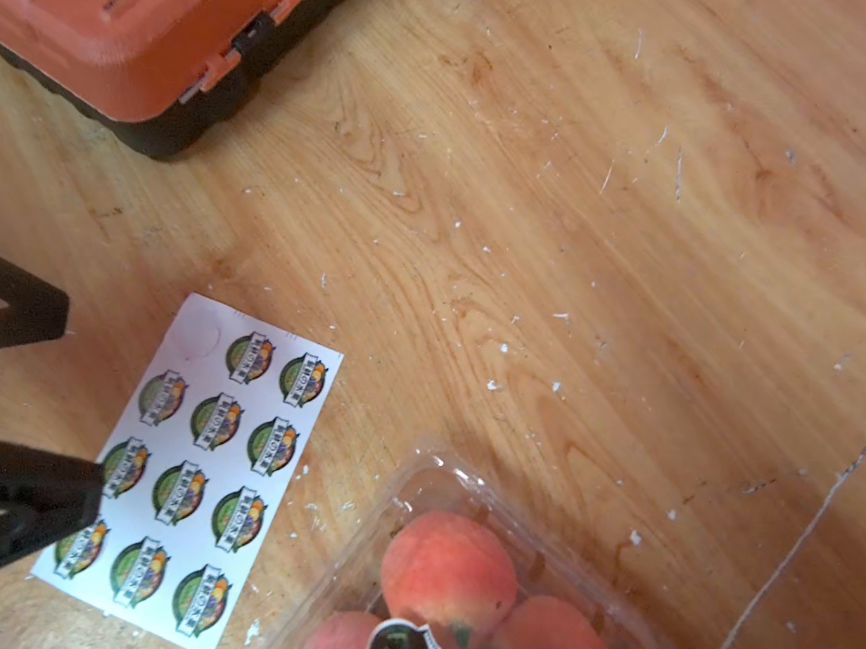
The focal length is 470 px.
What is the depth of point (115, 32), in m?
0.189
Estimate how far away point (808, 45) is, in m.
0.283
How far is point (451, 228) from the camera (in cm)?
23.2
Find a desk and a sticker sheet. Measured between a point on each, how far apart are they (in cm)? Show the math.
Desk: pixel (615, 273), depth ≈ 22.7 cm
Sticker sheet: pixel (207, 462), depth ≈ 19.2 cm
Offset across the image ≈ 19.8 cm
Depth offset = 22.7 − 19.2 = 3.5 cm
Straight-line distance = √(offset across the image² + depth offset²) = √(19.8² + 3.5²) = 20.1 cm
